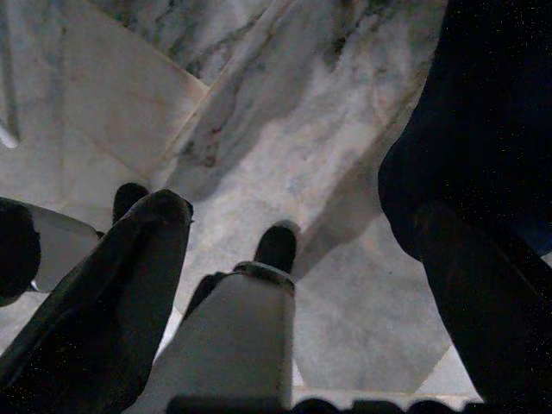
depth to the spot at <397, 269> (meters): 0.600
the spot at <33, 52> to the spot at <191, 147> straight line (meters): 0.338
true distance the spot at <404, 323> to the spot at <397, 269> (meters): 0.092
